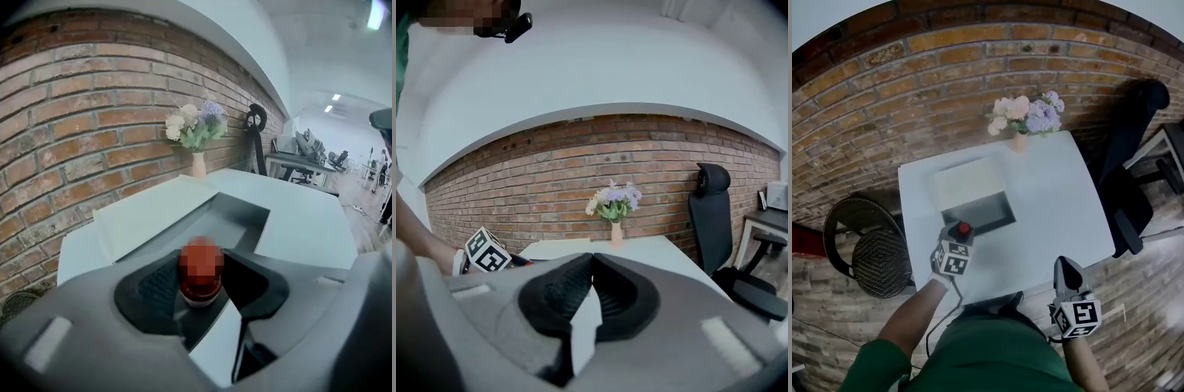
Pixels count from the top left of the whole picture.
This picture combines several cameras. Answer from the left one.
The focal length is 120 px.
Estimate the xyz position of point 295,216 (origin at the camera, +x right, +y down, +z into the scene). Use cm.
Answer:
(27.6, 5.7, 25.5)

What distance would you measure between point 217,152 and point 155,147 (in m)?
0.36

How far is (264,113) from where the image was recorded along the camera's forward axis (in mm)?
516

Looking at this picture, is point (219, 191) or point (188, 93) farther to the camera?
point (188, 93)

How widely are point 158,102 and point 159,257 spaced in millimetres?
441

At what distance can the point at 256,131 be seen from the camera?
505 millimetres

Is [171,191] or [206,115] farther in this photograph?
[206,115]

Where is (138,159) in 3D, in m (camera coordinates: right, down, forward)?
(-0.184, -0.117, 0.344)

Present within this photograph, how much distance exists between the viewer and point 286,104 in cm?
109.8

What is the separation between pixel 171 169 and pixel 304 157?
1629mm

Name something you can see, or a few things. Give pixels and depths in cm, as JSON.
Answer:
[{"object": "bottle", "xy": [201, 268], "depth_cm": 7.8}, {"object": "box", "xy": [252, 222], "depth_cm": 22.9}]

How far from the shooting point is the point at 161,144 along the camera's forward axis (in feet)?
1.24

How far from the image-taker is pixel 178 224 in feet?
0.73

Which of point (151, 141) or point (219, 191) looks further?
point (151, 141)

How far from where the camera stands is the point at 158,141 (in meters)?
0.37

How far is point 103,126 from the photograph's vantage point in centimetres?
23.9

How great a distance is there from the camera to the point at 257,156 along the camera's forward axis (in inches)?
22.69

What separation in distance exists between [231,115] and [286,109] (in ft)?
4.86
